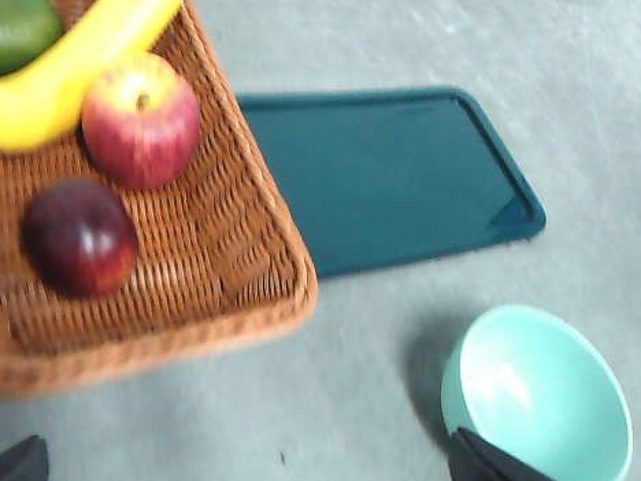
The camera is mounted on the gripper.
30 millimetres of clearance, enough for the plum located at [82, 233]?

No

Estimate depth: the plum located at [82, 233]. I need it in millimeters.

313 millimetres

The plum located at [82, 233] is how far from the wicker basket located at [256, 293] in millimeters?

108 millimetres

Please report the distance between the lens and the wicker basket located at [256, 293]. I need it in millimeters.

368 millimetres

